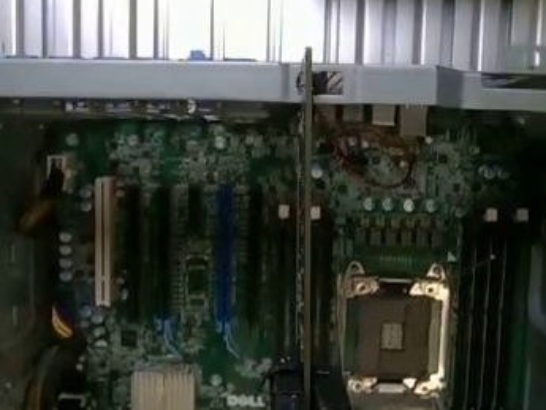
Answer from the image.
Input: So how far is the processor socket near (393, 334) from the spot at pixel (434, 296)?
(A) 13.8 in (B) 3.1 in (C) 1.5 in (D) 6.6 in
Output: C
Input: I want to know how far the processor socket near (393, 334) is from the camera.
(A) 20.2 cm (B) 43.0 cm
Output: B
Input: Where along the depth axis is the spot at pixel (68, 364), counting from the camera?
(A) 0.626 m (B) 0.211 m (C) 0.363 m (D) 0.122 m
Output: C
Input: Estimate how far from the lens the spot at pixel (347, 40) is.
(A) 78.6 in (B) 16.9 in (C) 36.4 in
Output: B
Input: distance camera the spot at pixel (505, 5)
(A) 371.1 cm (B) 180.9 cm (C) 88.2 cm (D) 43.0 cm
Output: D
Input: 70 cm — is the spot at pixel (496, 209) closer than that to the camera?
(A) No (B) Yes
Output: B
